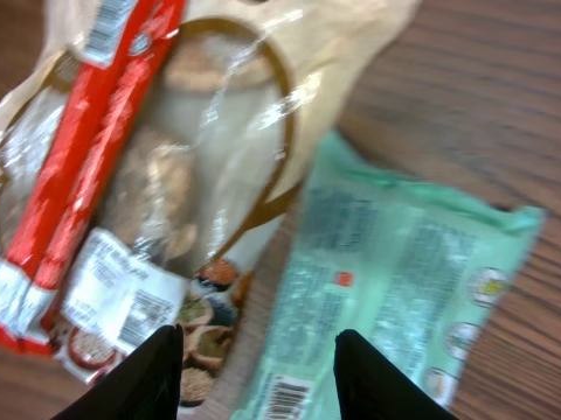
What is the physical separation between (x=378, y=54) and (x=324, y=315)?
0.338ft

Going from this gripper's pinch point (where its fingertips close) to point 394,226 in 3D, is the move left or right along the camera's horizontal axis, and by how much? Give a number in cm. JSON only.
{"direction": "right", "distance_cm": 4.3}

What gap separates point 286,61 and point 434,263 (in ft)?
0.284

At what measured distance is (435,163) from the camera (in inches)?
5.87

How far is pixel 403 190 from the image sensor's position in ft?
0.428

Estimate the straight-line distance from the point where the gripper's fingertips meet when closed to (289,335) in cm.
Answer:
5.0

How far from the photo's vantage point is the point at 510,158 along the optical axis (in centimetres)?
14.4

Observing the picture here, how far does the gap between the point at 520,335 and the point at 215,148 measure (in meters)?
0.137

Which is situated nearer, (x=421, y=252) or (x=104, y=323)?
(x=421, y=252)

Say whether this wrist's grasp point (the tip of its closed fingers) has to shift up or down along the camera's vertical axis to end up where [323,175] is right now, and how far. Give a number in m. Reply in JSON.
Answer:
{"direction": "up", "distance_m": 0.047}

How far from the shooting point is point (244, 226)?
15.3cm

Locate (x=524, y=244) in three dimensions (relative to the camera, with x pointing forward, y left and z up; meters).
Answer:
(0.126, -0.079, -0.011)

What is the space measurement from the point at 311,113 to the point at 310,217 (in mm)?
40

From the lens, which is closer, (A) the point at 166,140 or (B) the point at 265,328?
(A) the point at 166,140

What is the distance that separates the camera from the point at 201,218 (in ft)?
0.488

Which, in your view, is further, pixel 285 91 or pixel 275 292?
pixel 275 292

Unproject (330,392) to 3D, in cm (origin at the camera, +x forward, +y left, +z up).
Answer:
(14.6, -1.9, -7.0)

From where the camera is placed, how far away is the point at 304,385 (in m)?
0.146

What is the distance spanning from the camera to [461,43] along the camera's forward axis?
145 mm

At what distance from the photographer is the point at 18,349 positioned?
14.2 centimetres

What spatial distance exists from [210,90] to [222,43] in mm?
17

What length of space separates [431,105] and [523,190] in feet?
0.151

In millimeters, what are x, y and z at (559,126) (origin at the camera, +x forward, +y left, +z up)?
(141, -101, 30)

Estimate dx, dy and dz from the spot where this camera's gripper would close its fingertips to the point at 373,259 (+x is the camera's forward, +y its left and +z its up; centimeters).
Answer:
(3.8, -3.7, 1.7)

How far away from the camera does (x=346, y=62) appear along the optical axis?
143mm
